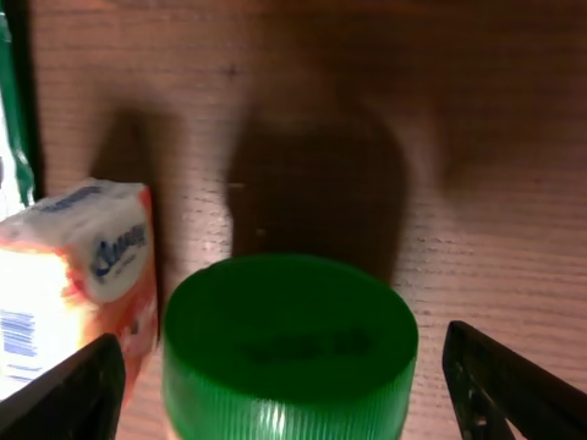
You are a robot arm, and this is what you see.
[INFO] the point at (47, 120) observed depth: 13.1 cm.
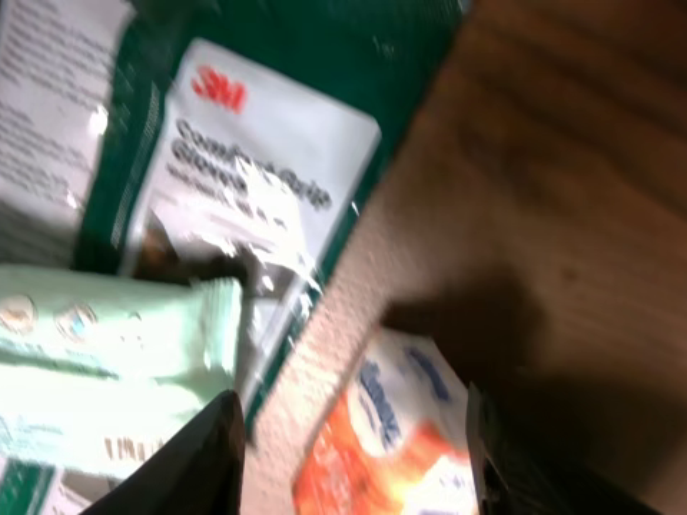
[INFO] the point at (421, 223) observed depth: 14.8 cm.
